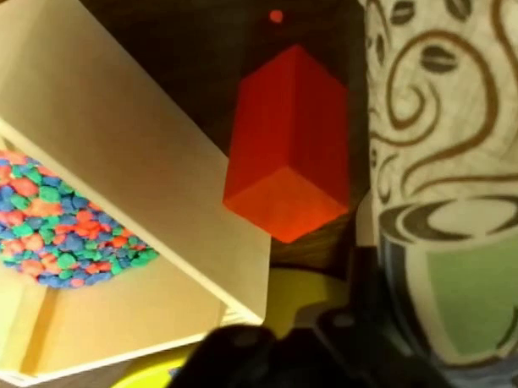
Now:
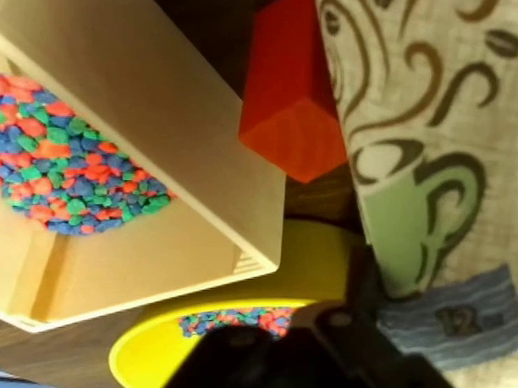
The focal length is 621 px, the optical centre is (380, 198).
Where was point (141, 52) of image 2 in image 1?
[131, 120]
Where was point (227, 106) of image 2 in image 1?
[213, 167]
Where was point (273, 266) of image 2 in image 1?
[259, 320]
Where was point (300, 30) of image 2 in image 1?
[284, 99]
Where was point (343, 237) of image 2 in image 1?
[328, 284]
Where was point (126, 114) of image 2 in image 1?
[115, 181]
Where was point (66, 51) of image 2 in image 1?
[58, 126]
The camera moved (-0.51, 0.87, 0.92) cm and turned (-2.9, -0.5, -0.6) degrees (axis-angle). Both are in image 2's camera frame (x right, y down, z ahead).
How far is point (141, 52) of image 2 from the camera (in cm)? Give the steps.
In image 1: (131, 120)
Lens distortion: small
Corrected for the turn = (131, 120) rotated by (2.9, 0.5, 0.6) degrees = (136, 86)
Parallax in y = 86 - 52 = 34 px
Pixels from centre = 86 - 198 = -112 px
Depth = (focal length * move down - pixels from centre * move ahead) / parallax = (621 * 0.87 - (-112) * 0.92) / 34 = (540.27 - (-103.04)) / 34 = 643.31 / 34 = 18.9 cm
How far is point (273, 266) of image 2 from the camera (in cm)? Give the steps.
In image 1: (259, 320)
Lens distortion: small
Corrected for the turn = (259, 320) rotated by (2.9, 0.5, 0.6) degrees = (265, 286)
Parallax in y = 286 - 266 = 20 px
Pixels from centre = 286 - 198 = 88 px
Depth = (focal length * move down - pixels from centre * move ahead) / parallax = (621 * 0.87 - 88 * 0.92) / 20 = (540.27 - 80.96) / 20 = 459.31 / 20 = 23.0 cm
